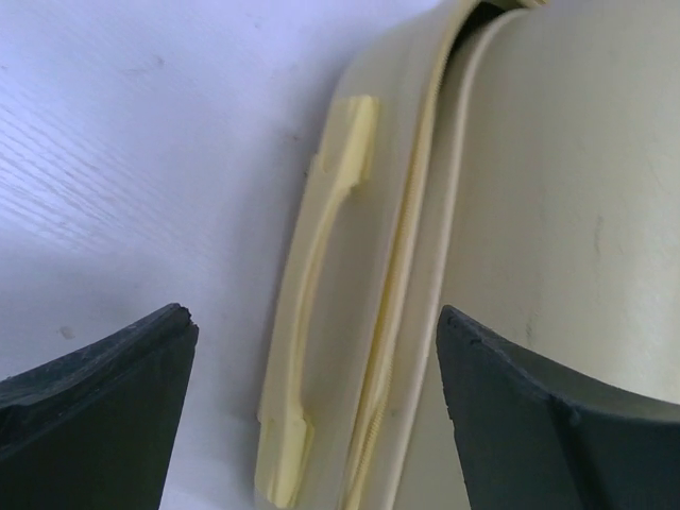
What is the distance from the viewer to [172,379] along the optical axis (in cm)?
12.8

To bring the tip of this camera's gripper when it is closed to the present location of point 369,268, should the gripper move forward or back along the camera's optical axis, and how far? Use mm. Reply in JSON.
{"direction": "forward", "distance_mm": 80}

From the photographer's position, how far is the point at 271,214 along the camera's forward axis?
305 mm

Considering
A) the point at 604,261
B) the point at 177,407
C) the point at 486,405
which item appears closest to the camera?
the point at 486,405

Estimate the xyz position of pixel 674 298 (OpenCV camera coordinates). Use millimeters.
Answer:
(133, 17, 185)

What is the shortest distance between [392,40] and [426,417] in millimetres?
197

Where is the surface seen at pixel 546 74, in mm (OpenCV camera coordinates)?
(94, -82, 212)

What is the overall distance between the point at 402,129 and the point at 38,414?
194mm

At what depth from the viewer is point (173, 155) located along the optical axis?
259mm

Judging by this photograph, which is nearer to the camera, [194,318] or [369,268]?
[369,268]

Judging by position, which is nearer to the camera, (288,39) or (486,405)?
(486,405)

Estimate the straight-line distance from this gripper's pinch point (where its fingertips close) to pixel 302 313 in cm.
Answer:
9.8

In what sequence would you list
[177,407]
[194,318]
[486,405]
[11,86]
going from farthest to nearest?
1. [194,318]
2. [11,86]
3. [177,407]
4. [486,405]

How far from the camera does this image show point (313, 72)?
0.316 metres

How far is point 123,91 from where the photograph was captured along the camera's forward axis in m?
0.238

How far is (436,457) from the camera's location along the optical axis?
0.647 ft

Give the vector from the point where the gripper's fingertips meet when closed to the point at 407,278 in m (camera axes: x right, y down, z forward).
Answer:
(0.041, -0.007, 0.070)

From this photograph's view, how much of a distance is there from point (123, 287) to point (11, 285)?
2.05 inches

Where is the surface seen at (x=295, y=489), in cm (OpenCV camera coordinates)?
(-2.3, 12.2, 23.5)

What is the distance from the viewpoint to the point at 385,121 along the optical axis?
236mm

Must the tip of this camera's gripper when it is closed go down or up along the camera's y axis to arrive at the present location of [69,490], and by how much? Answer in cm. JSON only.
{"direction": "down", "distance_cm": 2.3}

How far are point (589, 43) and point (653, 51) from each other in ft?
0.086

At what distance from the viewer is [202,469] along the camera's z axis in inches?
11.39

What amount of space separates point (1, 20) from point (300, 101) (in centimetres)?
16.6

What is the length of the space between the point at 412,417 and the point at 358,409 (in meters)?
0.025

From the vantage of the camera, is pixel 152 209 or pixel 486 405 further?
pixel 152 209

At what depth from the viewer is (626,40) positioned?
205mm
